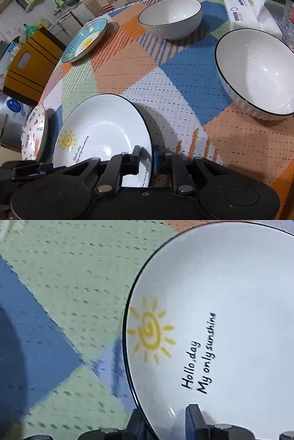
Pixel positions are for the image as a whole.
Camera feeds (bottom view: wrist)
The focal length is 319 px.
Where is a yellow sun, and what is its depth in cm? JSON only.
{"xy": [149, 331], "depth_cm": 17.3}
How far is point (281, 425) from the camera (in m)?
0.18
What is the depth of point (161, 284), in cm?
18.2
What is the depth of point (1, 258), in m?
0.20
